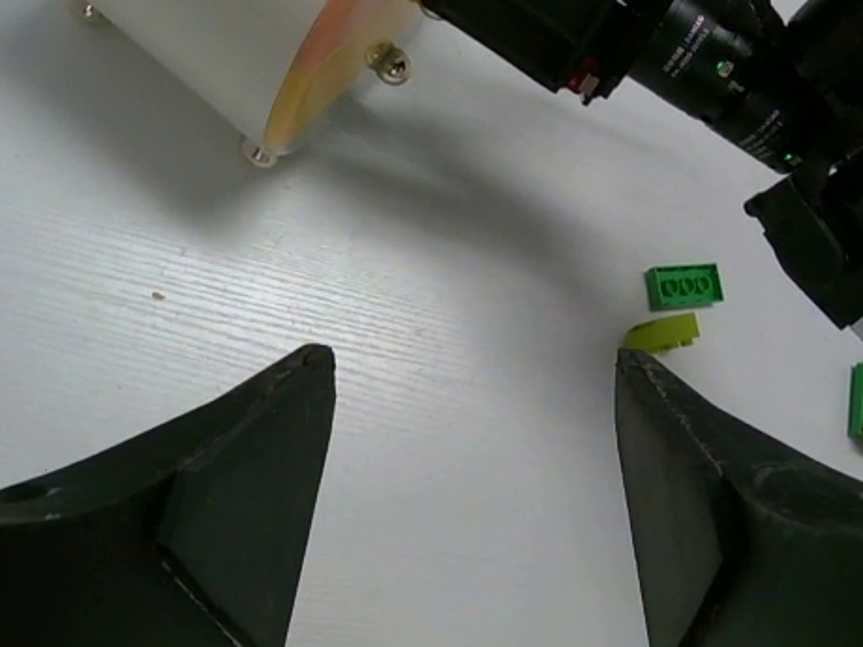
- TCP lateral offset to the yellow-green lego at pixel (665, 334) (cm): 12 to the right
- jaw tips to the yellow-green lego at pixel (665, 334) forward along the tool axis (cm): 23
